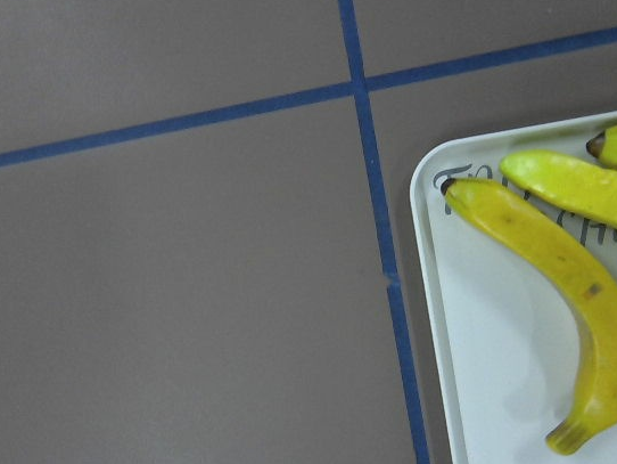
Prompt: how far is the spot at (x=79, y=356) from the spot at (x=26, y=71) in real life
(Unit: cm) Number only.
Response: 21.7

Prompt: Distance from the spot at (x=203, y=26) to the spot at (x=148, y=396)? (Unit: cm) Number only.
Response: 27.3

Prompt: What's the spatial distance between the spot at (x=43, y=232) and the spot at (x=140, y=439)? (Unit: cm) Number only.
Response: 17.5

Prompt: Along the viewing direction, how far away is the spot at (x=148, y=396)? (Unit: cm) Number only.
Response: 39.7

